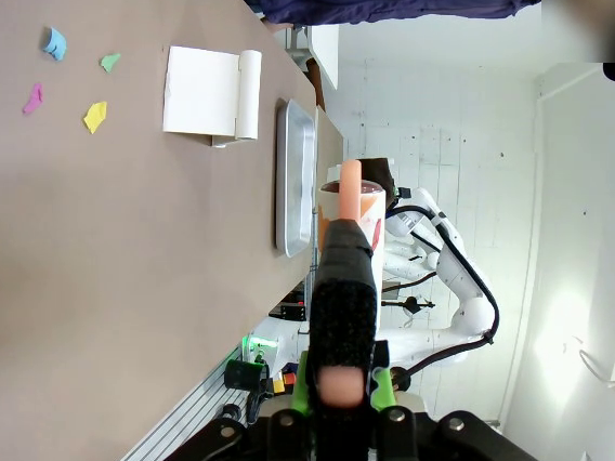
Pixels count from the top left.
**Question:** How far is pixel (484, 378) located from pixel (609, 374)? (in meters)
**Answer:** 2.084

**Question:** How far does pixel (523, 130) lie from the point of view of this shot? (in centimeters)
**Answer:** 353.4

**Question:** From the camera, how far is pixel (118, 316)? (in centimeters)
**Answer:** 34.6

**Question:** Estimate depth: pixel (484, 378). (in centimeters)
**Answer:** 383.8

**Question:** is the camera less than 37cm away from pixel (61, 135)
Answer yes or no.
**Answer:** Yes.

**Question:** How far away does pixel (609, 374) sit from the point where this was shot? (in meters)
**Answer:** 1.879

